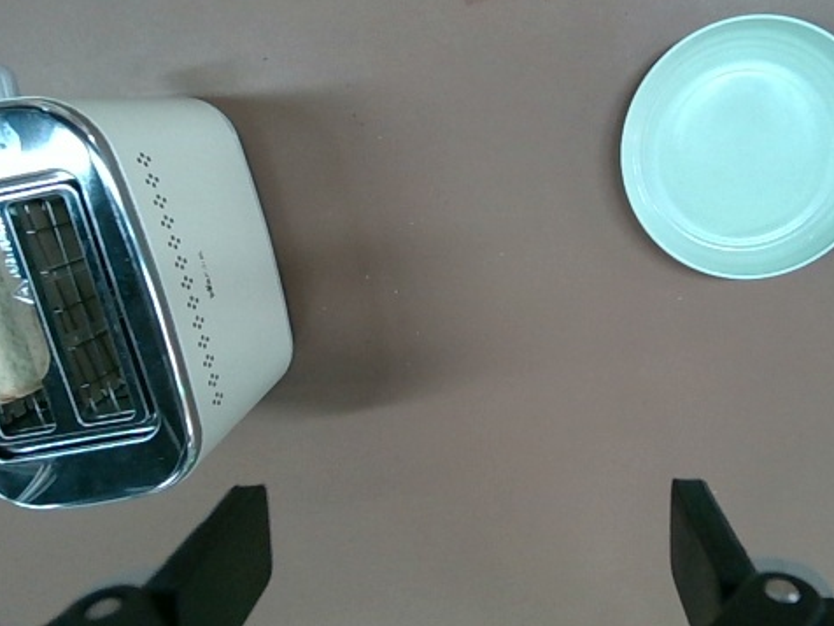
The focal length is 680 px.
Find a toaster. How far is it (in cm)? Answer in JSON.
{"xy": [120, 207], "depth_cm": 38.0}
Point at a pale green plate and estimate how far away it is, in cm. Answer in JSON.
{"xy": [754, 127], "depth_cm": 52.3}
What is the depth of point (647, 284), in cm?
55.9
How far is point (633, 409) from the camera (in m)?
0.58
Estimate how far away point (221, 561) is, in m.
0.12
